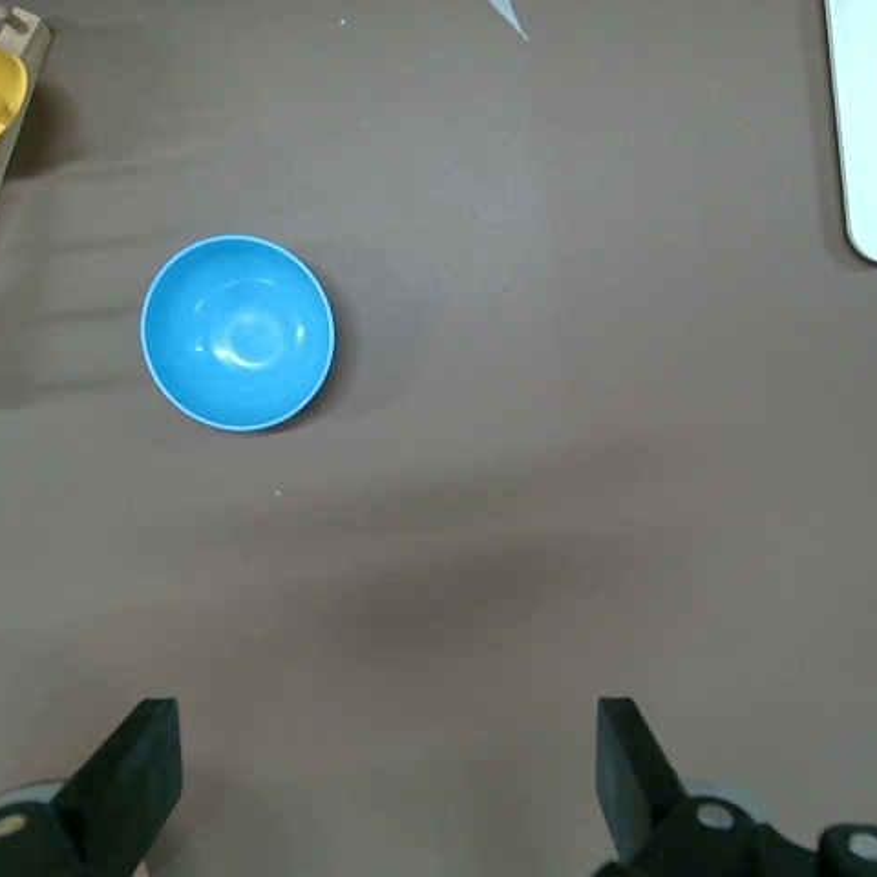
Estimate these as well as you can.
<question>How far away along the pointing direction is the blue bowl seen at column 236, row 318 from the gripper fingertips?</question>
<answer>370mm</answer>
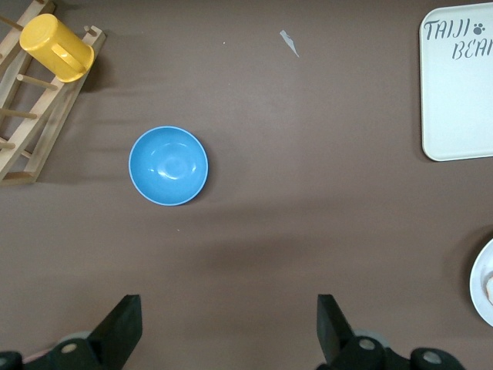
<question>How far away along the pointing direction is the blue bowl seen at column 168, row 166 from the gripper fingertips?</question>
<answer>381mm</answer>
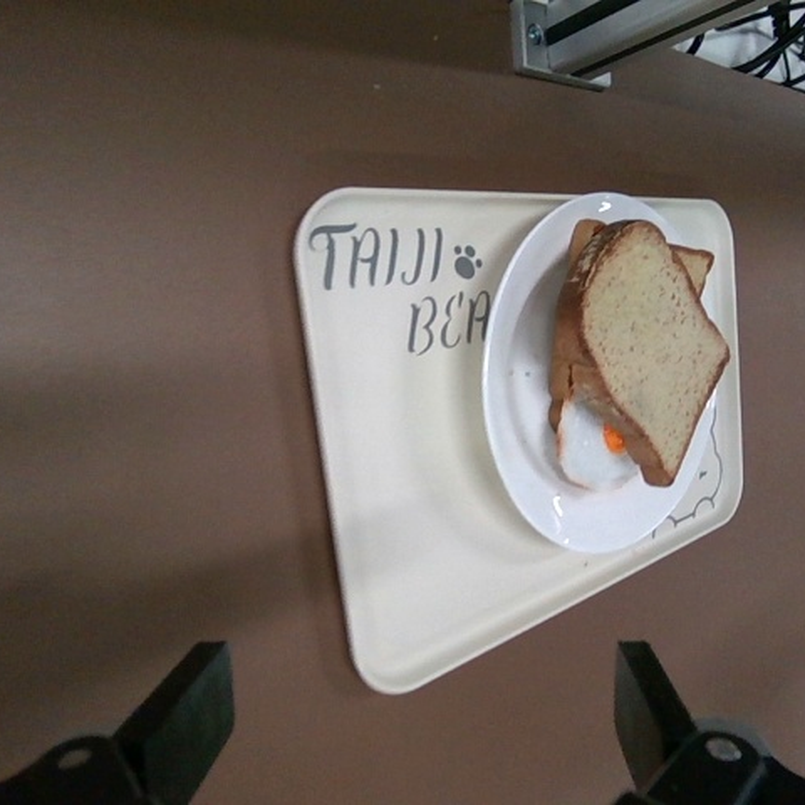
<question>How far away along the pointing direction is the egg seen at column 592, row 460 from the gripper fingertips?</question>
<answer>272mm</answer>
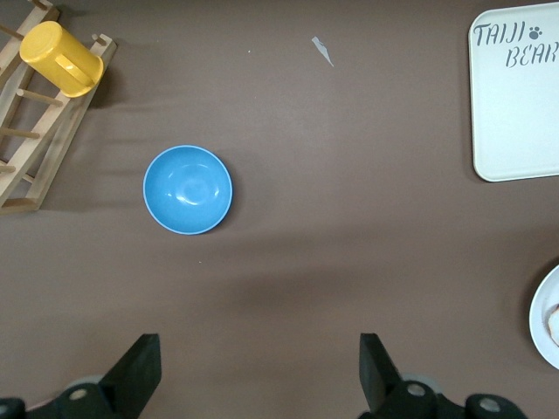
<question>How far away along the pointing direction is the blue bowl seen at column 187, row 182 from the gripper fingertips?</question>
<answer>383mm</answer>
